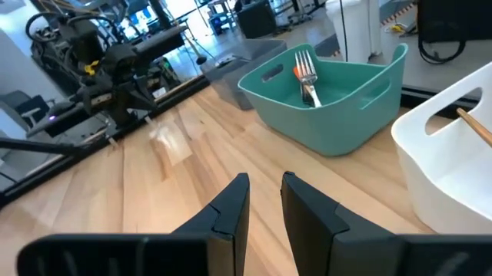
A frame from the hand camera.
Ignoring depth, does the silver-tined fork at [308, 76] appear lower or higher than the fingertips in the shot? Higher.
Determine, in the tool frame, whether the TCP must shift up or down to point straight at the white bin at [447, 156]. down
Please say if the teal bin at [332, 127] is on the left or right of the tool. right
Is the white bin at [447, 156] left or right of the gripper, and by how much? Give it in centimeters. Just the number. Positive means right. 15.8
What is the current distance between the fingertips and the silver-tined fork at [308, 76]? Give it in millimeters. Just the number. 325
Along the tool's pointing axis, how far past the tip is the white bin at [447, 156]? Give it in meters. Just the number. 0.091
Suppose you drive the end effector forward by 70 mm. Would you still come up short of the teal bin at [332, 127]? Yes.
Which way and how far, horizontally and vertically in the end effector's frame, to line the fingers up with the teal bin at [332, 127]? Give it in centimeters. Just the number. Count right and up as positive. (8.0, -2.4)
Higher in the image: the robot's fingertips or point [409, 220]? The robot's fingertips.
